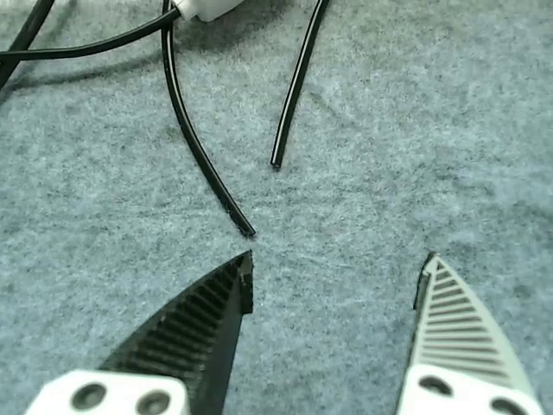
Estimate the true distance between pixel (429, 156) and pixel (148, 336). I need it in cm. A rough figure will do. 13 cm
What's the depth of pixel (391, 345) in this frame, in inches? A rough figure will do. 6 in
